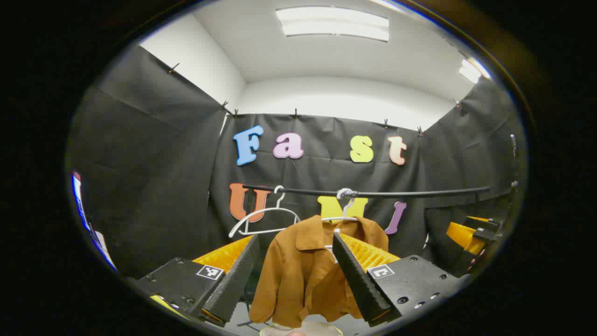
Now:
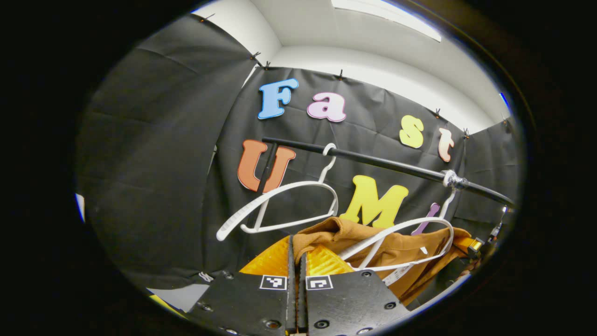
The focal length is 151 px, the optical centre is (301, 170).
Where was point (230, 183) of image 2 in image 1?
[225, 217]
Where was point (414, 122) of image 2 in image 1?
[362, 140]
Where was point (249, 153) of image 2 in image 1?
[235, 193]
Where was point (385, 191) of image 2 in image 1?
[348, 203]
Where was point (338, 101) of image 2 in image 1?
[296, 140]
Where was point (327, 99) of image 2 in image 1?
[287, 139]
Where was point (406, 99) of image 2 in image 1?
[353, 120]
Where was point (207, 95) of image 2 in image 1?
[194, 149]
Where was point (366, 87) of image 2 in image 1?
[317, 120]
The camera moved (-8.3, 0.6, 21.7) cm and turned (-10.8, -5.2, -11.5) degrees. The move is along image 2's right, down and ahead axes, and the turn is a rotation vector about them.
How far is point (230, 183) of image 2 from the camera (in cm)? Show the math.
Match in image 1: (225, 217)
Lens distortion: too large to triangulate
Estimated depth ≈ 69.8 cm
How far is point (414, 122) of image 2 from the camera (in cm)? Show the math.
Match in image 1: (362, 140)
Lens distortion: too large to triangulate
Estimated depth ≈ 61.9 cm
